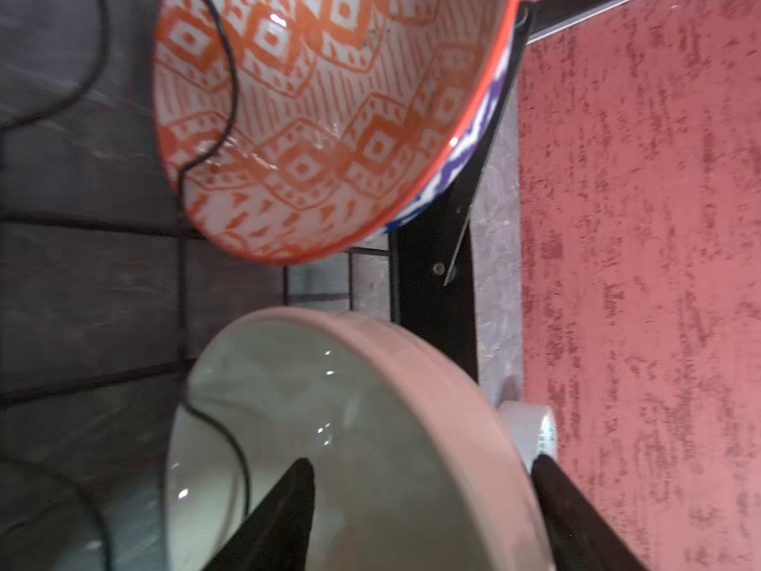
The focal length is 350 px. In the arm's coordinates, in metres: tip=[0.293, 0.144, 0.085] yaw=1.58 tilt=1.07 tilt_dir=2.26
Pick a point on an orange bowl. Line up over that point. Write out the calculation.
Orange bowl: pixel (331, 114)
Where the gripper would land: (247, 428)
Error right in the image ≈ 0.005 m
Error up in the image ≈ 0.116 m
Image right, in the arm's axes = (cos(yaw), sin(yaw)) = (cos(1.58), sin(1.58)) = (-0.009, 1.000)
Image up, in the arm's axes = (-sin(yaw), cos(yaw)) = (-1.000, -0.009)
Move = error right × image right + error up × image up = 0.005 × (-0.009, 1.000) + 0.116 × (-1.000, -0.009) = (-0.116, 0.004) m
New position = tip + move = (0.293, 0.144) + (-0.116, 0.004) = (0.177, 0.148) m
Distance to move = √((-0.116)² + 0.004²) = 0.116 m
Lined up already (within 0.02 m)? 0.116 ≥ 0.02, so no
